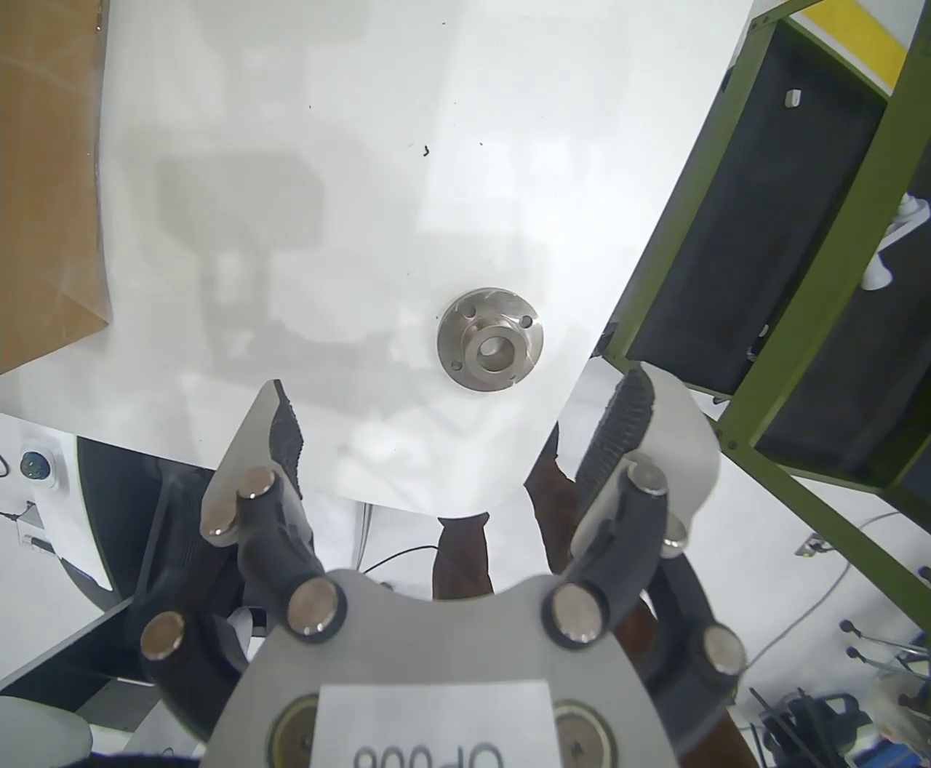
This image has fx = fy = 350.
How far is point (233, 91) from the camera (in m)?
0.140
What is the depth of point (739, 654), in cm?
5.8
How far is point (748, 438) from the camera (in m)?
0.423
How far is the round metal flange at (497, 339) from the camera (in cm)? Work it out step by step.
Actual size ≈ 5.6 cm
Edge pixels: (437, 339), (542, 339)
Size in pixels = 542 − 437 = 105 px
Distance from the camera = focal length × actual size ÷ size in pixels = 350 × 5.6 ÷ 105 = 18.7 cm
